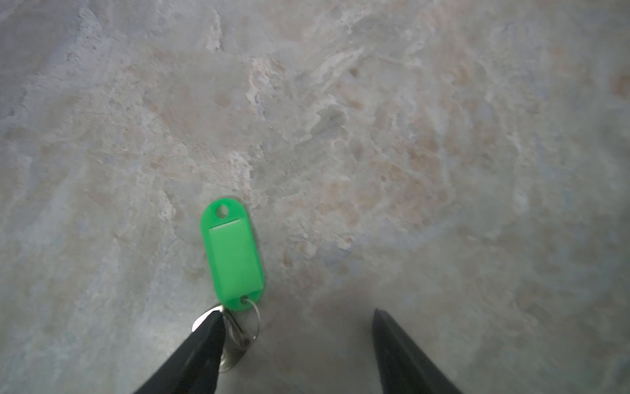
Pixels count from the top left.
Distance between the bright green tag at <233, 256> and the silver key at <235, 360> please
4.2cm.
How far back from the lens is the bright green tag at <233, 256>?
10.1cm.
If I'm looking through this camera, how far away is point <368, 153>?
11.0cm.
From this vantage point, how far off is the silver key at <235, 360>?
9.8cm.
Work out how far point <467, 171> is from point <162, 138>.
15.4cm.
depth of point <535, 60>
11.3cm.
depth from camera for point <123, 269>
10.7cm.
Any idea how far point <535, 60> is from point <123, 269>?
22.7cm.
